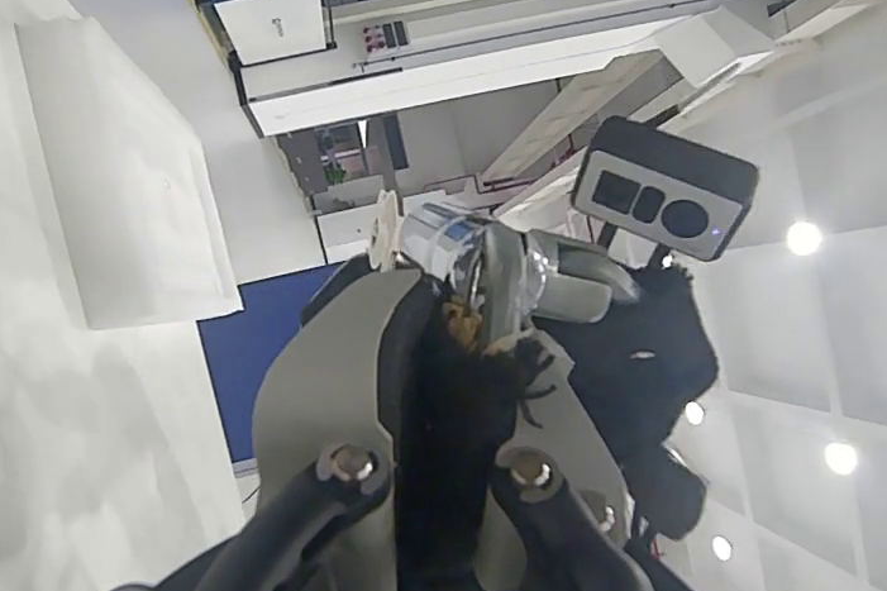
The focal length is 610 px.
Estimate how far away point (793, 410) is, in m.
5.183
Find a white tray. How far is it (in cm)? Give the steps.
Position in the image: (117, 192)
Edge pixels: (89, 18), (165, 322)
Size in the image = sqrt((165 - 89)^2 + (322 - 18)^2) = 313 px
True size: about 20.6 cm
Distance from the camera = focal length * true size / size in the image = 610 * 20.6 / 313 = 40.1 cm
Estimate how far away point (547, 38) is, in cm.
483.2
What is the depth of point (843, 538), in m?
4.835
